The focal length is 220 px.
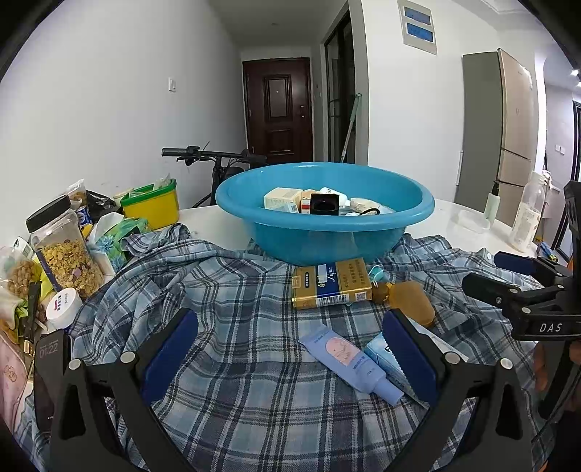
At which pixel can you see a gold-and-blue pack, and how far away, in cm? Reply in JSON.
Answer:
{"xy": [330, 283], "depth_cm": 23.7}

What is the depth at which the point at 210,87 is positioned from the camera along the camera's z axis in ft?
5.301

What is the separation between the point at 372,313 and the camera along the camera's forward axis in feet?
0.758

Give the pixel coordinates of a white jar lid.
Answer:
(64, 303)

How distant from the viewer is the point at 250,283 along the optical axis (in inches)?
11.22

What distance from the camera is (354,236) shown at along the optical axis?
23.6cm

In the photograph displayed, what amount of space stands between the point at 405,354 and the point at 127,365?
111 millimetres

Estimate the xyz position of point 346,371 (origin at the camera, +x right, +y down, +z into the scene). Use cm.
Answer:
(4.8, 10.8, 16.4)

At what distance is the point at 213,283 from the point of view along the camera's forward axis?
0.276m

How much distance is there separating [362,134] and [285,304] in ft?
5.336

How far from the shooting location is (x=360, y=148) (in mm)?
1577

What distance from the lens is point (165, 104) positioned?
0.925 metres

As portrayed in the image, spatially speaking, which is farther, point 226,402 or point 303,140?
point 303,140

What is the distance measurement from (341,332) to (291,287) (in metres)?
0.087

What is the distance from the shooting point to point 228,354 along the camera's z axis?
0.629 ft

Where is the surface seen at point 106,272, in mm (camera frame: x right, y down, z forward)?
(-323, 49, 292)

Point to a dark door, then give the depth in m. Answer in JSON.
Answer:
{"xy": [278, 113], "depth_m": 3.514}

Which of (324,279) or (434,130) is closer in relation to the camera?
(324,279)

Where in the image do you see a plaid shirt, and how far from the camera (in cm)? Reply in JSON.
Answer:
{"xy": [232, 312], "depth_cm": 24.1}

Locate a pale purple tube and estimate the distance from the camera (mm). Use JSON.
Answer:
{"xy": [349, 363], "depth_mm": 168}

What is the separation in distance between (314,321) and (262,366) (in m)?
0.076

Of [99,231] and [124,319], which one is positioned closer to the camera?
[124,319]
